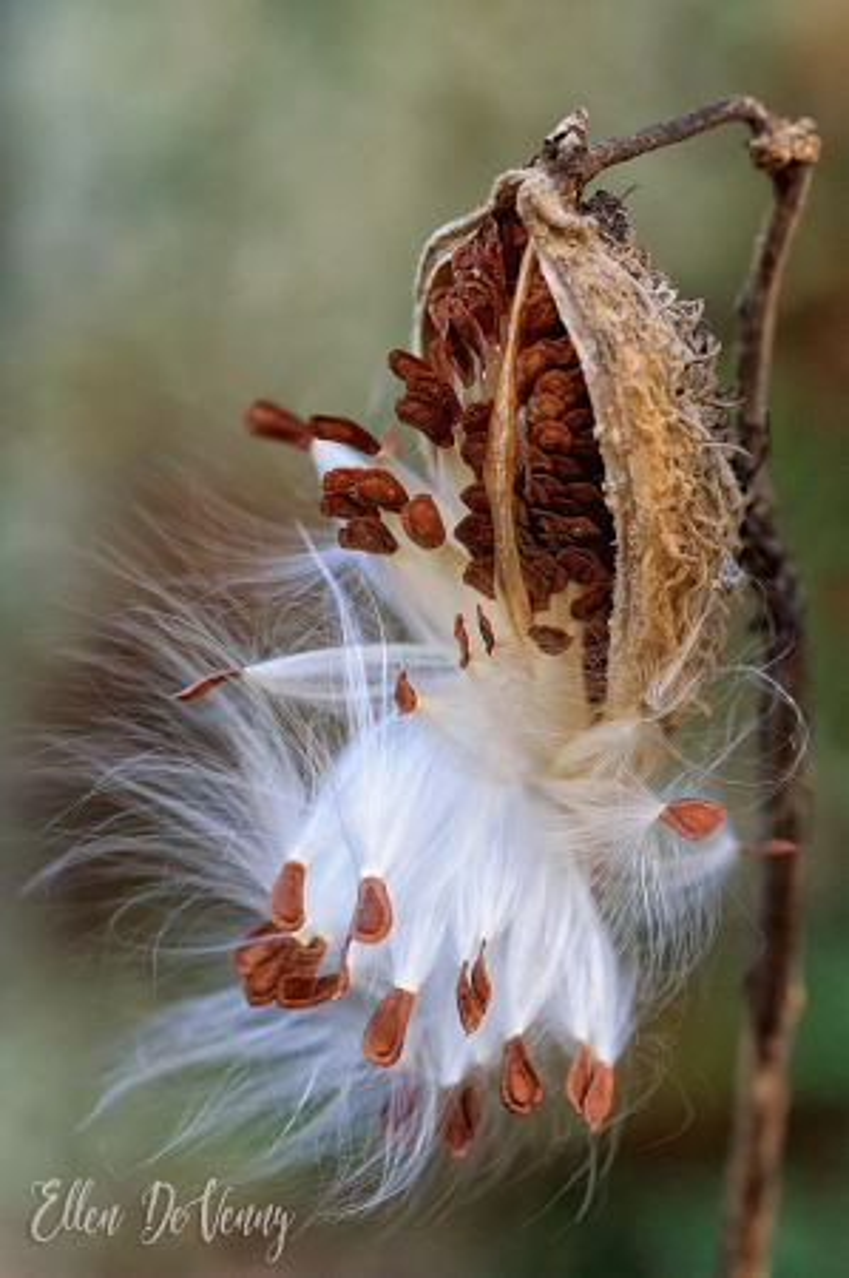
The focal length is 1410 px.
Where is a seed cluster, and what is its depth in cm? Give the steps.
Position in the image: (540, 424)
Endpoints: (455, 254), (592, 702)
Size in the image = √((592 − 455)² + (702 − 254)²) = 468 px
Actual size ≈ 5.1 cm
Distance from the camera = focal length × actual size / size in the image = 1410 × 5.1 / 468 = 15.4 cm
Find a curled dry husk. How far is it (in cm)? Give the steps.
Position in the image: (631, 433)
Endpoints: (557, 132), (694, 700)
Size in the image = √((694 − 557)² + (700 − 132)²) = 584 px
Actual size ≈ 6.1 cm
Distance from the camera = focal length × actual size / size in the image = 1410 × 6.1 / 584 = 14.7 cm
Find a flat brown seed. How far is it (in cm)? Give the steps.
Position in the image: (461, 1117)
Endpoints: (455, 1157), (472, 1072)
Size in the image = √((472 − 455)² + (1157 − 1072)²) = 87 px
Actual size ≈ 1.1 cm
Distance from the camera = focal length × actual size / size in the image = 1410 × 1.1 / 87 = 17.8 cm
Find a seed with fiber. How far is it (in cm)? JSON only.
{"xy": [387, 1029], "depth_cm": 15.3}
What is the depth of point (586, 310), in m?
0.14
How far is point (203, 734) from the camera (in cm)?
18.4
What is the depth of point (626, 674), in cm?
15.4
